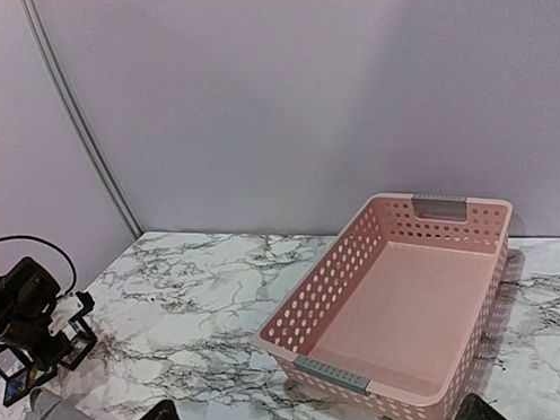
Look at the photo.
Guess how far the spot at (12, 202) is from the lens. Use cm. Leave out the unit.
Answer: 72.3
Could you estimate how far the pink basket at (323, 282) is from the camera (cm)? Leave out the unit.
Answer: 46.9
Can you see whether the spot at (123, 10) or the spot at (93, 92) is farther from the camera?
Answer: spot at (93, 92)
How far into the scene is the spot at (300, 262), counting from the camera (cm)? Leave out the unit.
Answer: 62.3
Quick one: depth of the spot at (198, 146) (cm)? Leave out the unit.
Answer: 70.2
What is the depth value of the spot at (67, 194) (cm)? Leave out the unit.
Answer: 84.1
